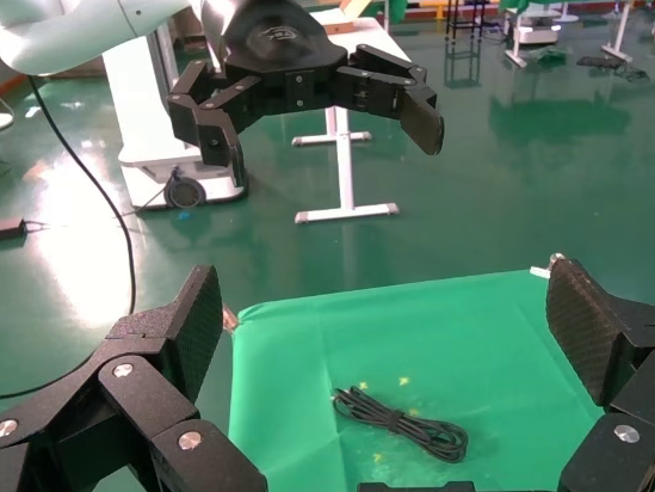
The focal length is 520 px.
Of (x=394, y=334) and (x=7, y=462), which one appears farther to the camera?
(x=394, y=334)

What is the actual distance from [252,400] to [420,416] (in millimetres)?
222

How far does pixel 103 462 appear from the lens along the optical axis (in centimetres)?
9.8

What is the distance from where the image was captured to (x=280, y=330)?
803 mm

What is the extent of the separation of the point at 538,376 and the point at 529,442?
0.112m

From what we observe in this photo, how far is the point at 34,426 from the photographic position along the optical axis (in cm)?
8.8

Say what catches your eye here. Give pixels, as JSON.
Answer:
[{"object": "data cable", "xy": [401, 423]}]

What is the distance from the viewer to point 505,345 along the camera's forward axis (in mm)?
757

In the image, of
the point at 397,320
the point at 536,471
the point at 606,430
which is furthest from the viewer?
the point at 397,320

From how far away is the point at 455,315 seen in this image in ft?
2.671

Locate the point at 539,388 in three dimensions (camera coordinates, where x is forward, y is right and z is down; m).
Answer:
(0.688, 0.288, 0.193)

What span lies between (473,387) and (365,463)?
18.7cm

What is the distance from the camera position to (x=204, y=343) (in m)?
0.132

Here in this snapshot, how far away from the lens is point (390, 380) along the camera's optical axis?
0.713 metres

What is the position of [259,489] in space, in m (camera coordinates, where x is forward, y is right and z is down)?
(0.073, -0.009, 0.034)

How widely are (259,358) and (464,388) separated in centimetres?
29.1

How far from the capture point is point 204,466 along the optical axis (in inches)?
3.01

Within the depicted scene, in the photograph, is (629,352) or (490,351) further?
(490,351)
